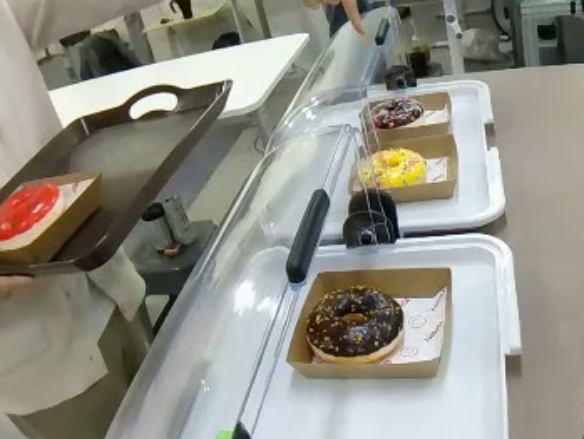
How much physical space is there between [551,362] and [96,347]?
606 millimetres

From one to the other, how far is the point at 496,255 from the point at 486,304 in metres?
0.062

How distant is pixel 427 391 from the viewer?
1.635 feet

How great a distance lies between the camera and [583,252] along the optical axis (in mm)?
603

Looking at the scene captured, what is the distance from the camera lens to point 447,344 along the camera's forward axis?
534mm

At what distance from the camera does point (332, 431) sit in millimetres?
491

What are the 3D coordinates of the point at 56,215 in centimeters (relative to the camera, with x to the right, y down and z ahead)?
(-21.5, -0.5, 52.6)

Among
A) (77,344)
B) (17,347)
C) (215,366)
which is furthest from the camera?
(77,344)

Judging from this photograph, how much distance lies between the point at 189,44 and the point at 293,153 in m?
3.633

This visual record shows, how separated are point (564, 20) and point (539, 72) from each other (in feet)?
6.458

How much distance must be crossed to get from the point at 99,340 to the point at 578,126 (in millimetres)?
771

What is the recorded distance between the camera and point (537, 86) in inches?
39.38

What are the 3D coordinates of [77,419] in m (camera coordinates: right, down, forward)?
(-0.323, 0.289, 0.831)

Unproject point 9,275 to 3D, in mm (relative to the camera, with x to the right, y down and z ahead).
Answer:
(-256, 47, 506)

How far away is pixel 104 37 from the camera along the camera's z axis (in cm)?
365.6

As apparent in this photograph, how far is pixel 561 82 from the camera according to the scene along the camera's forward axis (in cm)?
99.2

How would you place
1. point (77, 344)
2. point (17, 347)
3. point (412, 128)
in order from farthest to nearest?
1. point (412, 128)
2. point (77, 344)
3. point (17, 347)

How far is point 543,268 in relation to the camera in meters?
0.597

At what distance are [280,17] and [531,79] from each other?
2.910m

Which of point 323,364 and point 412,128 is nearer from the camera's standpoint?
point 323,364

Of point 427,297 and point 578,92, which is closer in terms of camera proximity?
point 427,297

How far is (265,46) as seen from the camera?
5.494ft

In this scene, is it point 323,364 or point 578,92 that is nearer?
point 323,364
